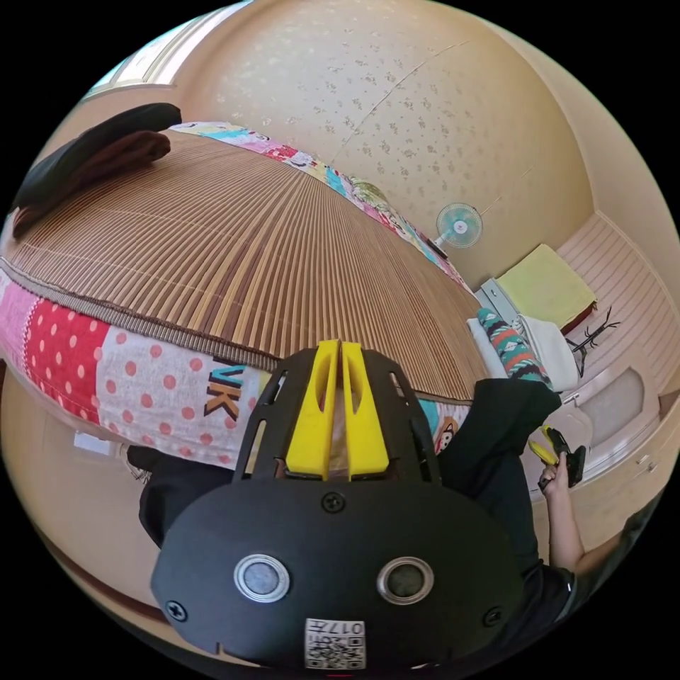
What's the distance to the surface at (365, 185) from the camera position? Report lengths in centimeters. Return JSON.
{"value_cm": 110.8}
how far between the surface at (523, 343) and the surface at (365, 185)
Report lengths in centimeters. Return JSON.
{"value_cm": 133.4}
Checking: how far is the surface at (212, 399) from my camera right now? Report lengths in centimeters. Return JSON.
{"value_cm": 12.7}
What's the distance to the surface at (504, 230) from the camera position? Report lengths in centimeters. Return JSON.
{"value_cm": 153.1}
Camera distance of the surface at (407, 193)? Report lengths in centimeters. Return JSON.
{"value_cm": 133.4}
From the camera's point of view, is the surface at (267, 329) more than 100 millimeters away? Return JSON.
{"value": true}
